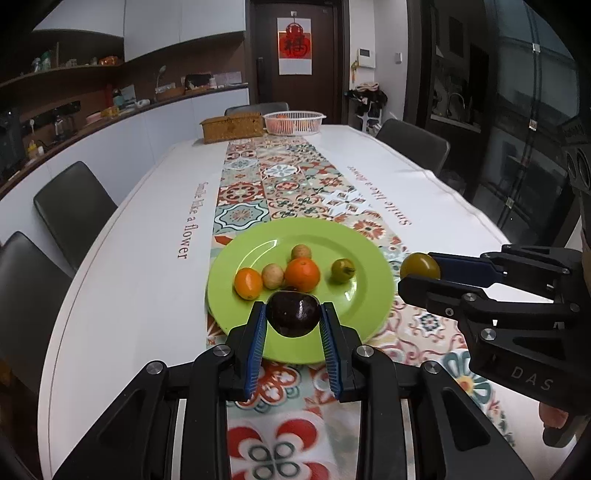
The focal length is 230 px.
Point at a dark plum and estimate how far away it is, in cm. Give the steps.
Location: (293, 314)
Edges: (289, 338), (296, 292)
Apparent size = √((296 − 289)² + (338 − 292)²) = 47 px
Actual size ≈ 2.5 cm
Depth = focal length × actual size / apparent size = 230 × 2.5 / 47 = 12.2 cm
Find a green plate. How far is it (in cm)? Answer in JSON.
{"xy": [373, 258], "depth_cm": 27.7}
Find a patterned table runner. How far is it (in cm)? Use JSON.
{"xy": [280, 177], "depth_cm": 50.7}
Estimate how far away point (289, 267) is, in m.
0.247
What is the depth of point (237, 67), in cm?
145.5
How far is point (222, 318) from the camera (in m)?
0.215
